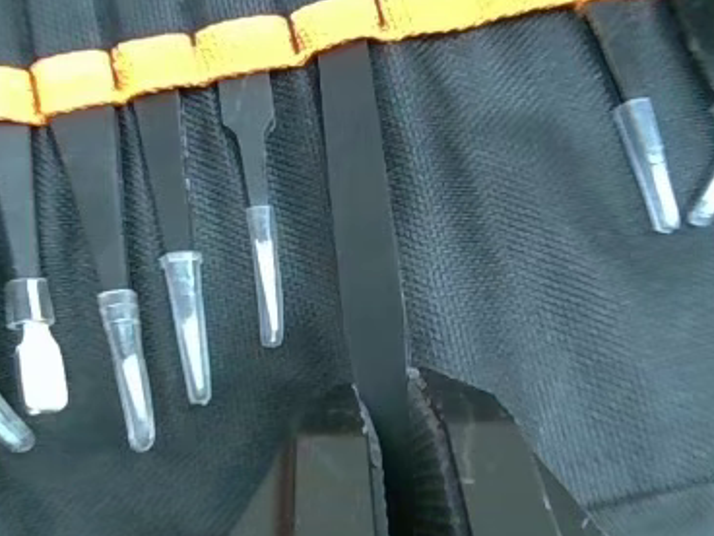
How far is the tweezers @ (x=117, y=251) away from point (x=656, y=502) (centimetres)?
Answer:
9.0cm
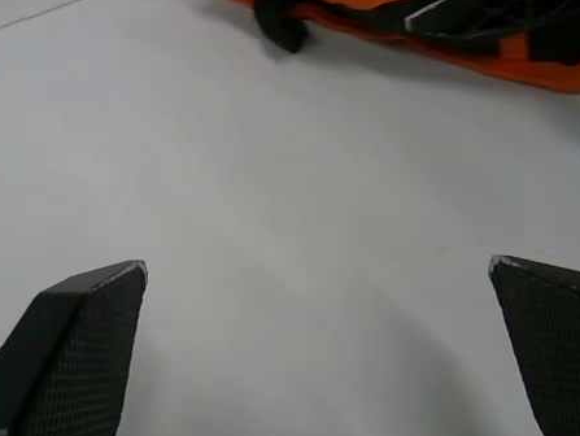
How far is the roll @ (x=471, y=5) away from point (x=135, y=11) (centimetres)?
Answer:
15.8cm
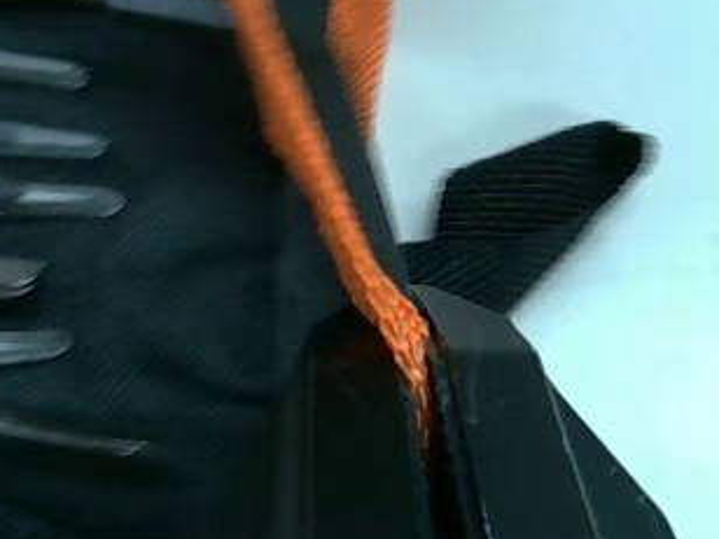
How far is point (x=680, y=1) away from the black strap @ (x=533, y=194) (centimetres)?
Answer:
4.8cm
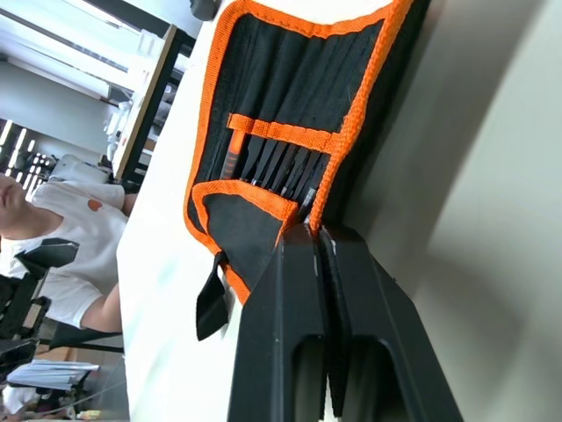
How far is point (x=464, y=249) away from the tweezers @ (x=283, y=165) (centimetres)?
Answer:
8.3cm
